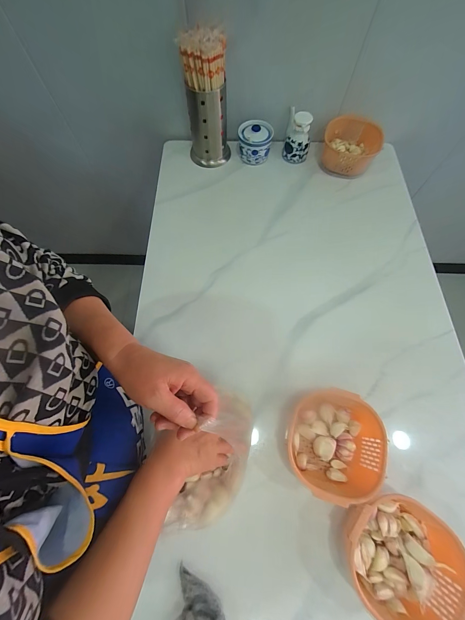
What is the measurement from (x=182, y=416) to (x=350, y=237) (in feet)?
1.976

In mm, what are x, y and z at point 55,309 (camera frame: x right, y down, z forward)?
(-158, 0, 227)

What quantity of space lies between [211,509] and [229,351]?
26.9cm

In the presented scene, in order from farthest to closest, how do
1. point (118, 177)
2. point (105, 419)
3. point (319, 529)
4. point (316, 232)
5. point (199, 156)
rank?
point (118, 177)
point (199, 156)
point (316, 232)
point (319, 529)
point (105, 419)

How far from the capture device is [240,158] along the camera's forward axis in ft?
2.452

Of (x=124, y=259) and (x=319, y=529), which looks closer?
(x=319, y=529)

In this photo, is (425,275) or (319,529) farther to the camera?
(425,275)

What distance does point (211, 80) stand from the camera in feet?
1.847

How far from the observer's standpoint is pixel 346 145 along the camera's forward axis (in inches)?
28.76

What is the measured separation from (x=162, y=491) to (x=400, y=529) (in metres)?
0.378

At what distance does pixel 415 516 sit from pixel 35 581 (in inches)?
20.19

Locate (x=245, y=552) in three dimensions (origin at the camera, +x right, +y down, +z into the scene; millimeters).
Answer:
(21, 392, 411)

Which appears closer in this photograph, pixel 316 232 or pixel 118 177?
pixel 316 232

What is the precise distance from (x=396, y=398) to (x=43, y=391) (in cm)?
57.5

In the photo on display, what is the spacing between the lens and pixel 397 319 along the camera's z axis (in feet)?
1.892

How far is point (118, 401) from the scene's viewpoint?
14.30 inches

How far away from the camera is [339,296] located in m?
0.591

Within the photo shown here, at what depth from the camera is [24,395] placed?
0.201 metres

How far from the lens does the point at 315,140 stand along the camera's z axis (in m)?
0.757

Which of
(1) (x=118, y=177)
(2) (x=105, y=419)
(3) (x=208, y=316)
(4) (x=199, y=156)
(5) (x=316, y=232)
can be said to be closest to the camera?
(2) (x=105, y=419)

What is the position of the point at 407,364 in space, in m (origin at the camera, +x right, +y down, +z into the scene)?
(0.371, 0.116, 0.539)

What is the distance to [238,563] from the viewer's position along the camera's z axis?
40.7 cm

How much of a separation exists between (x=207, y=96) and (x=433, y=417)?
0.835 m
